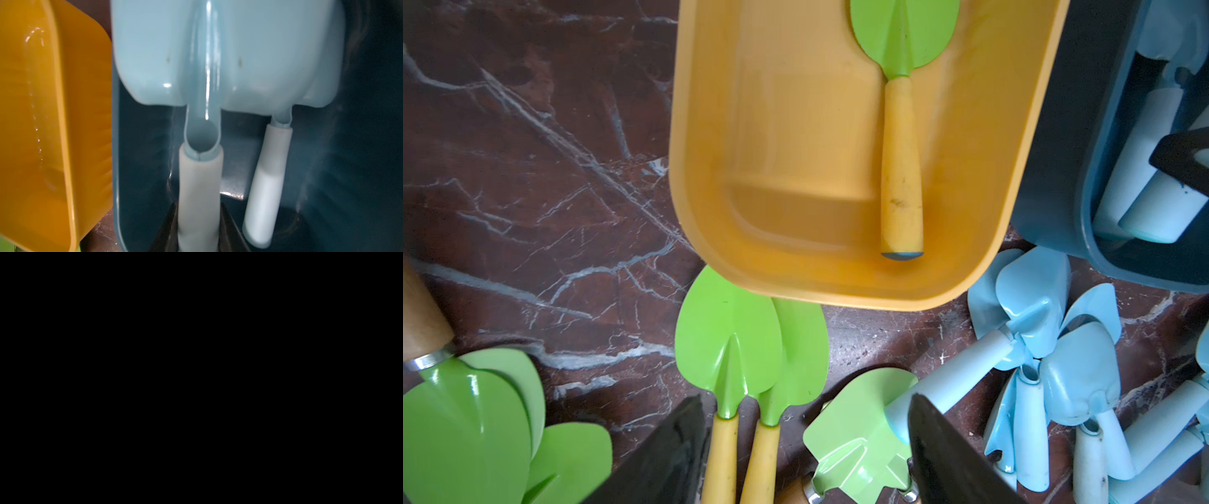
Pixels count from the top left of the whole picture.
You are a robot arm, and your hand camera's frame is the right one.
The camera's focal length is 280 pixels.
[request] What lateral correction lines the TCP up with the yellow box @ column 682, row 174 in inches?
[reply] 1.9 inches left
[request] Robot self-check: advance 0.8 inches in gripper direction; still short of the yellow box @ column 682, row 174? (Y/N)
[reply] Y
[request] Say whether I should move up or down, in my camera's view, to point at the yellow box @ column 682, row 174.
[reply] up
